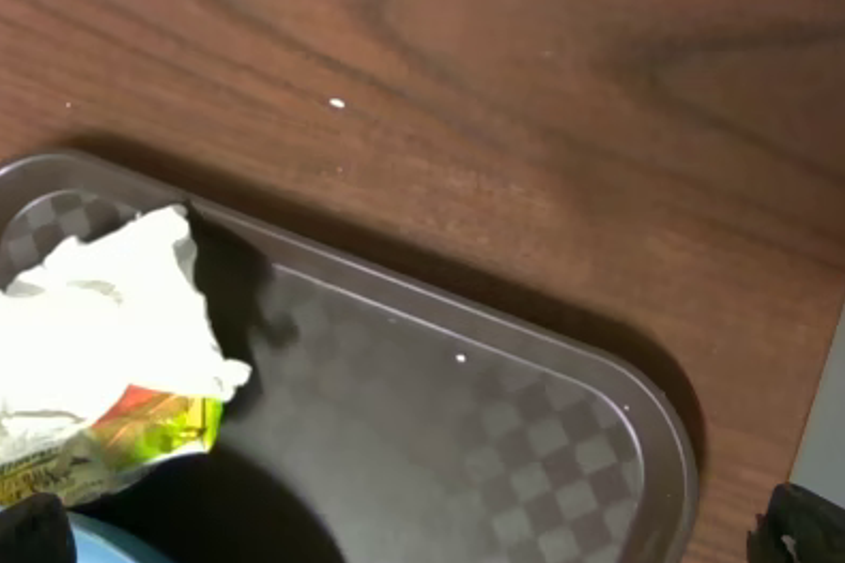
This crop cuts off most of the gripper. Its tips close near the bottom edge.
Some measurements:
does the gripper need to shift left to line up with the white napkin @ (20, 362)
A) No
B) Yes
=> B)
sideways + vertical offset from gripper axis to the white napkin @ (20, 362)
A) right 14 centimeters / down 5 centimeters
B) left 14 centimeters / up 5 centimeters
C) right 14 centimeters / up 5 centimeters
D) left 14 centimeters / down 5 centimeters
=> D)
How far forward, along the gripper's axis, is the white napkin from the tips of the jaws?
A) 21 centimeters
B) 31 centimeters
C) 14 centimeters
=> C)
